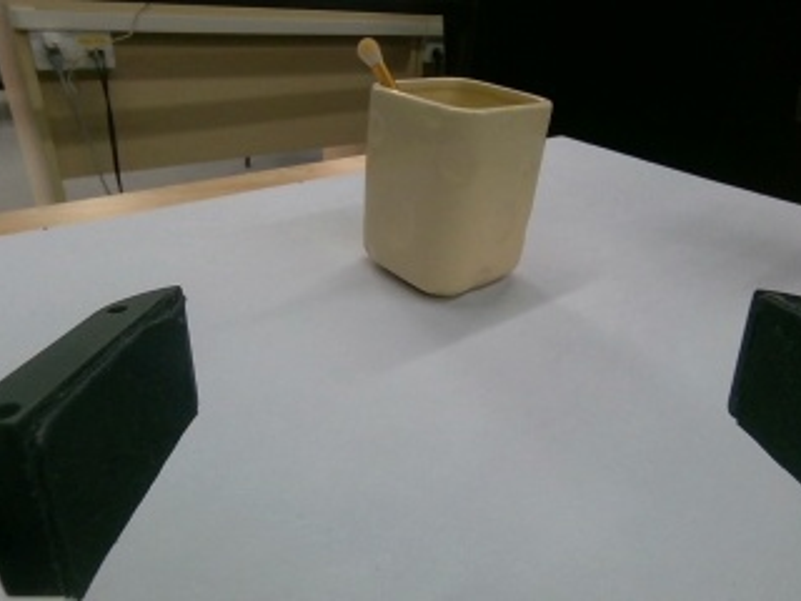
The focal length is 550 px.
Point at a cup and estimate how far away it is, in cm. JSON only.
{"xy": [451, 181], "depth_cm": 28.2}
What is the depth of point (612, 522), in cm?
19.9
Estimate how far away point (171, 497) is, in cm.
19.4
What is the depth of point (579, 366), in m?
0.280
